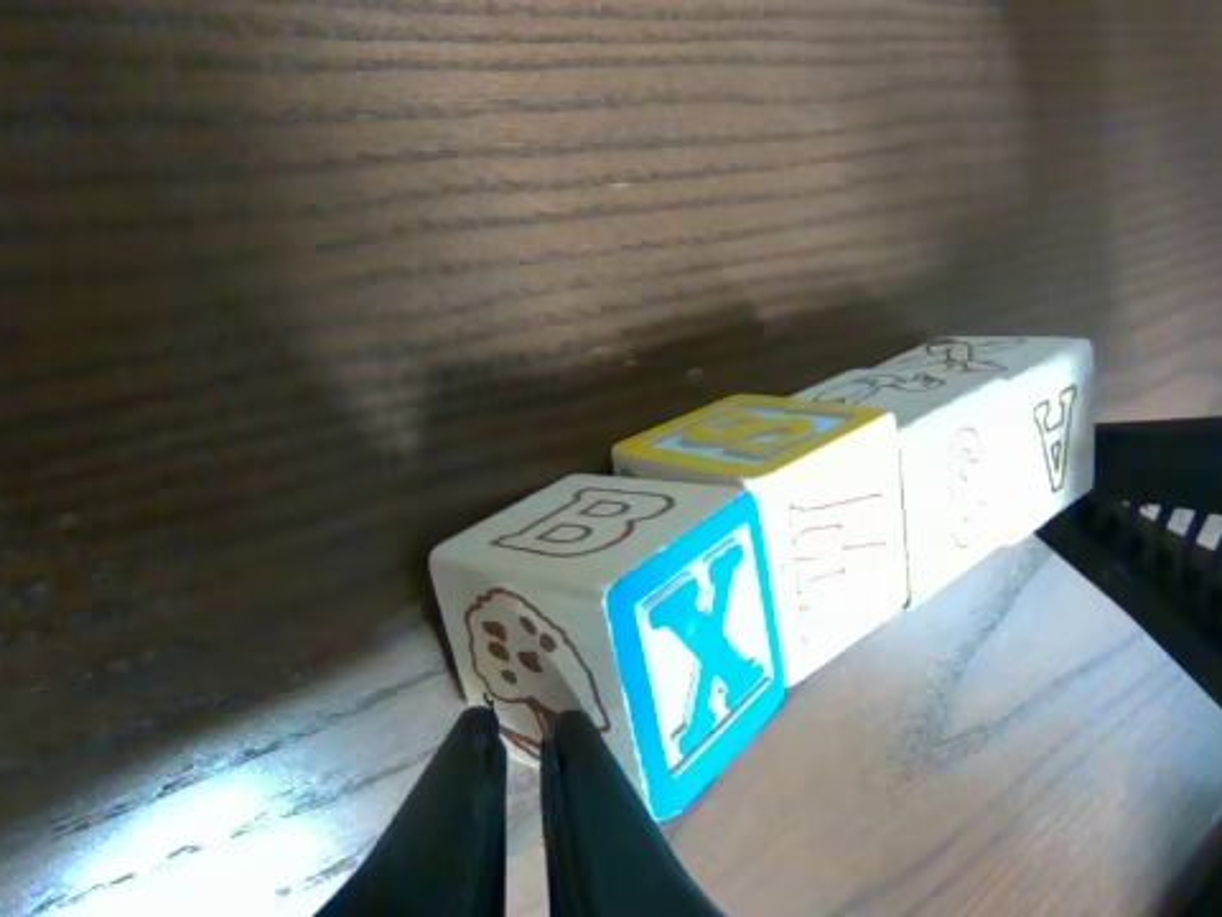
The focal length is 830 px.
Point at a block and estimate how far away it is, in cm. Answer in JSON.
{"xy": [602, 587], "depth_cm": 8.5}
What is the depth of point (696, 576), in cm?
9.1
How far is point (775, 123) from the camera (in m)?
0.137
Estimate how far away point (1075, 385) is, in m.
0.145
